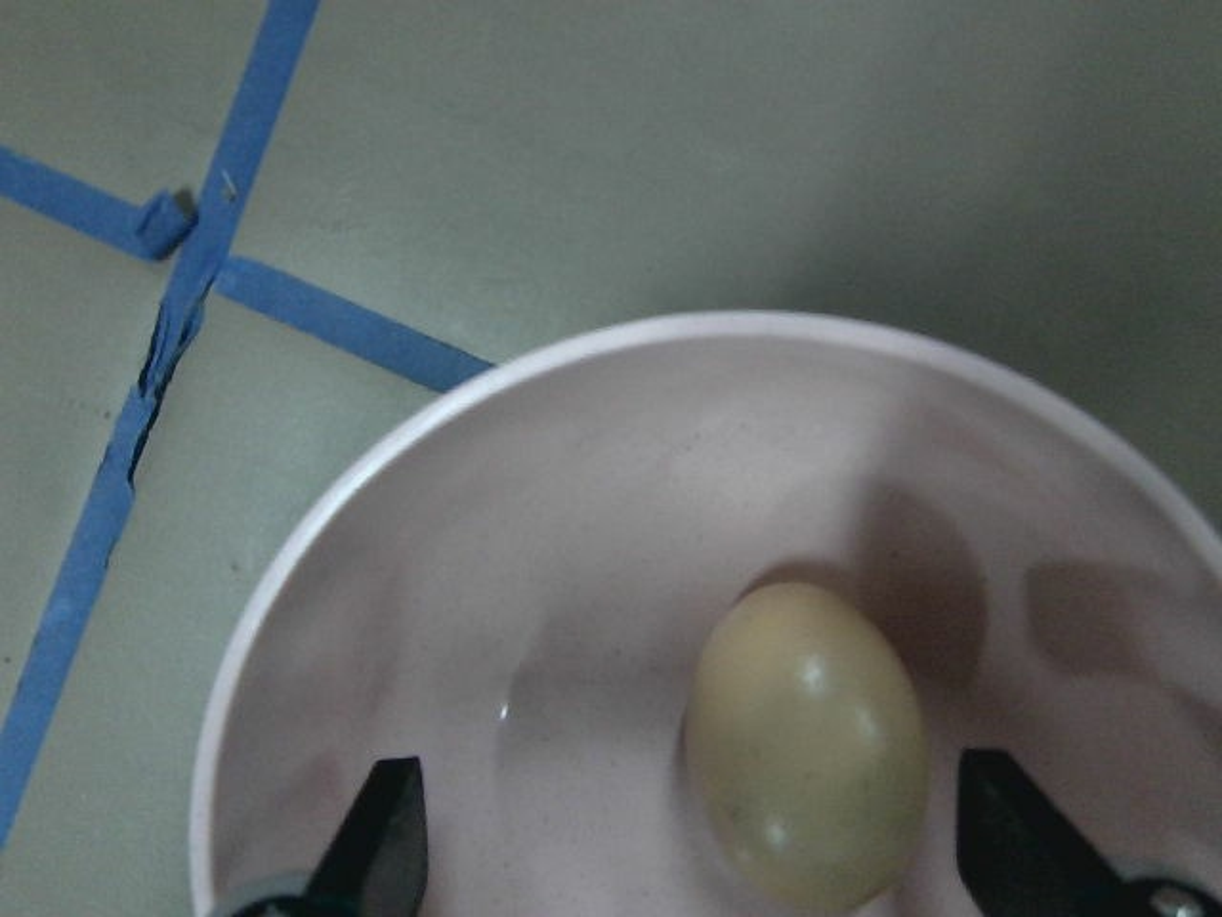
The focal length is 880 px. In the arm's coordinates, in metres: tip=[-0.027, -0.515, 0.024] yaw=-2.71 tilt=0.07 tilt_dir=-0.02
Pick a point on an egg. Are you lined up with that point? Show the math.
Egg: pixel (804, 730)
Spot straight below the gripper: (684, 778)
Offset right in the picture: about 0.020 m
Offset up in the picture: about 0.014 m
Picture right, in the arm's axes = (cos(yaw), sin(yaw)) = (cos(-2.71), sin(-2.71)) = (-0.908, -0.418)
Picture up, in the arm's axes = (-sin(yaw), cos(yaw)) = (0.418, -0.908)
Move = offset right * picture right + offset up * picture up = 0.020 * (-0.908, -0.418) + 0.014 * (0.418, -0.908) = (-0.012, -0.021) m
New position = tip + move = (-0.027, -0.515) + (-0.012, -0.021) = (-0.039, -0.536) m
Distance to move = sqrt((-0.012)^2 + (-0.021)^2) = 0.024 m
Lined up (within 0.02 m)? 0.024 >= 0.02, so no
